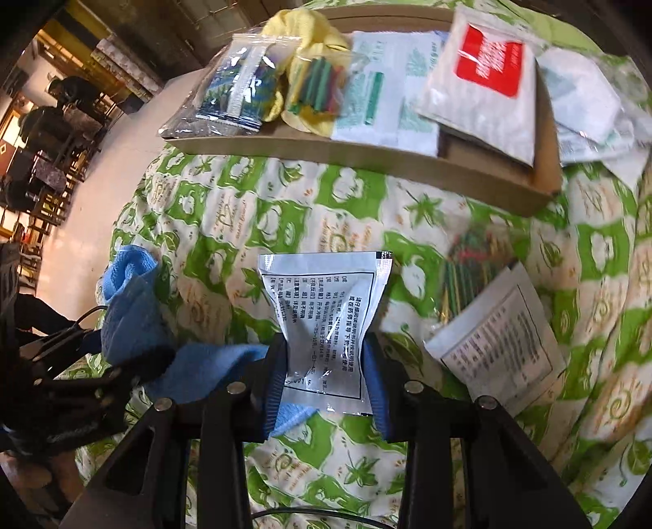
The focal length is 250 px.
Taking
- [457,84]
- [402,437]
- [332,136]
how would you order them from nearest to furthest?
1. [402,437]
2. [457,84]
3. [332,136]

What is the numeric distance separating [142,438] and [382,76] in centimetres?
21.4

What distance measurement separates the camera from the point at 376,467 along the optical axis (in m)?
0.11

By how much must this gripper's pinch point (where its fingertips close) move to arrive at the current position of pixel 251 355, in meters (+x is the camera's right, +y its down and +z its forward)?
(-0.044, 0.011, 0.006)

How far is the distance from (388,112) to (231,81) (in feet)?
0.43

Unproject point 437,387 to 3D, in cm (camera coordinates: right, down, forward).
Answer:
(5.8, 5.9, 11.1)

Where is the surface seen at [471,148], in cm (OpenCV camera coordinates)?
(9.1, -7.8, 12.2)

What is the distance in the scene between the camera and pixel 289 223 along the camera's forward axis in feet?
0.52

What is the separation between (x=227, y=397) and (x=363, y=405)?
0.07 metres

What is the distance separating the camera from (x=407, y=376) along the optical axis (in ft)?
0.27

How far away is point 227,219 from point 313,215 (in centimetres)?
7.0

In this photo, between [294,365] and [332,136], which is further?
[332,136]

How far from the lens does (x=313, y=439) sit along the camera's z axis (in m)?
0.13

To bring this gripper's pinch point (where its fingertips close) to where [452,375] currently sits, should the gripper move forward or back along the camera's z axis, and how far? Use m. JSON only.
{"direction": "back", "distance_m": 0.019}

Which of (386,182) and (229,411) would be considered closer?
(229,411)

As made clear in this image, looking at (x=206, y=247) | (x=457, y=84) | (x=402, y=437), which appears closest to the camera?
(x=402, y=437)

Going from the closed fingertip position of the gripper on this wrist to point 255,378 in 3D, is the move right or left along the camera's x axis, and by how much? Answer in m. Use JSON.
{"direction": "left", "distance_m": 0.026}

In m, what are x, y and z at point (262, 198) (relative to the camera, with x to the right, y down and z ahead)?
(-0.044, -0.053, 0.168)

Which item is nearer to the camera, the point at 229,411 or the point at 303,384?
the point at 229,411

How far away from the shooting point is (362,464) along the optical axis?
110 millimetres

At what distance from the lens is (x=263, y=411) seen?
6.8 centimetres

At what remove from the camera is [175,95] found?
1269 mm

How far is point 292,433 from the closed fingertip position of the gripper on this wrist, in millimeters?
67

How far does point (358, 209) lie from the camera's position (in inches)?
5.58

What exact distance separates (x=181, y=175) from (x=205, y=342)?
0.15m

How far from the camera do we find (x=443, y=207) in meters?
0.13

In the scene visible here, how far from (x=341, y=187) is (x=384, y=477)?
178 mm
